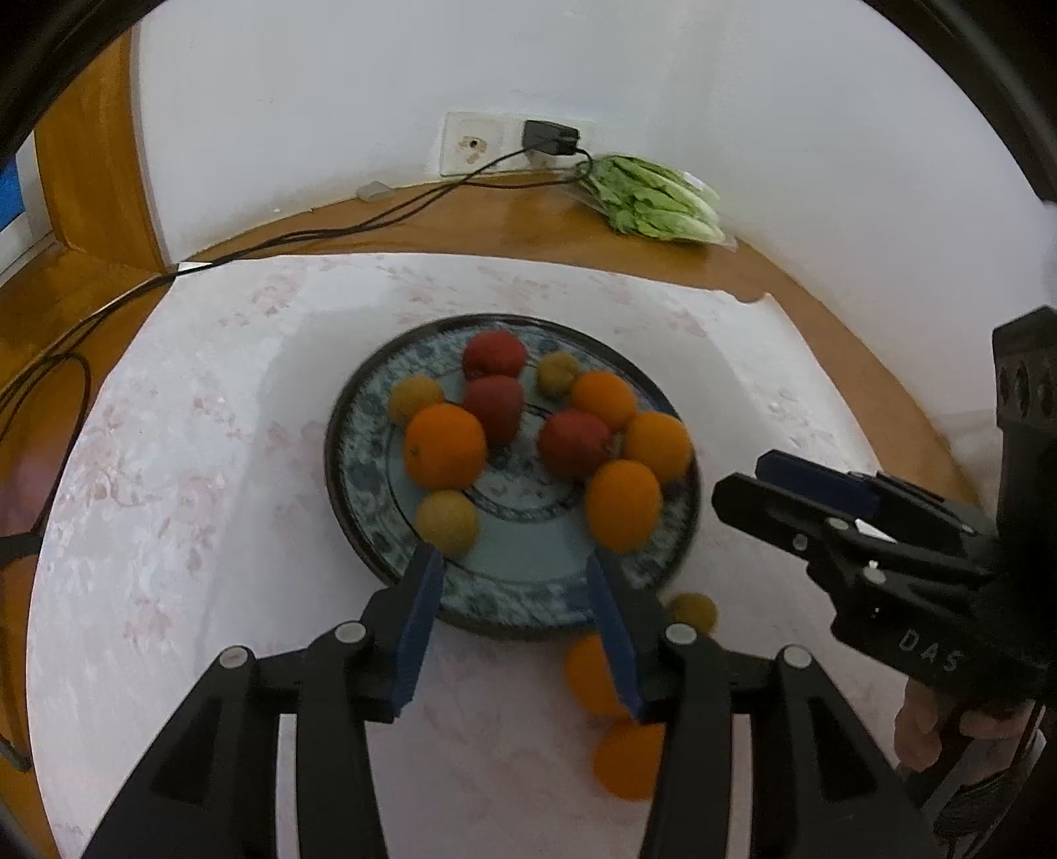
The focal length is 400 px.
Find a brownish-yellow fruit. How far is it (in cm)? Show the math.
Position in the image: (416, 392)
Endpoints: (388, 412), (436, 381)
Size in pixels = √((436 − 388)² + (412 − 381)²) = 57 px
Physical size ≈ 2.6 cm
Depth = focal length × physical size / size in pixels = 400 × 2.6 / 57 = 18.2 cm
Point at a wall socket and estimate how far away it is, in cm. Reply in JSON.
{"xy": [475, 138], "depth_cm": 39.0}
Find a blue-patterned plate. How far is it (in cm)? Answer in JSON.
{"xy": [519, 583], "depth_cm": 15.4}
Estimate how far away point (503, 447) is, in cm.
19.2
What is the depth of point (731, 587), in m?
0.174
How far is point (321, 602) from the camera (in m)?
0.139
